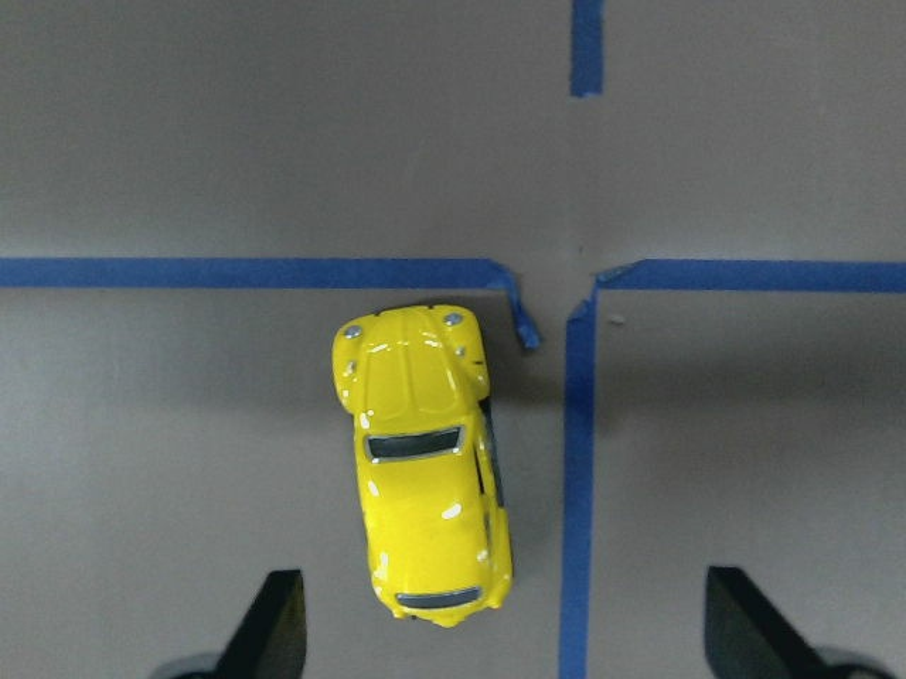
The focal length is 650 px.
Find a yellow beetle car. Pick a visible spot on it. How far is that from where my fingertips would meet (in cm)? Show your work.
Where the fingertips would meet: pixel (507, 577), depth ≈ 16.0 cm
Yellow beetle car: pixel (411, 371), depth ≈ 19.9 cm
Forward = object depth − fingertip depth = 19.9 − 16.0 = 3.9 cm
Right of the fingertips ≈ -2.6 cm
Down from the fingertips ≈ -4.9 cm
Straight-line distance = √(forward² + right² + down²) = √(3.9² + (-2.6)² + (-4.9)²) = 6.8 cm
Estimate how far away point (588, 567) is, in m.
0.23
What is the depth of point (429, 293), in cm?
21.9
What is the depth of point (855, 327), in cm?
21.5
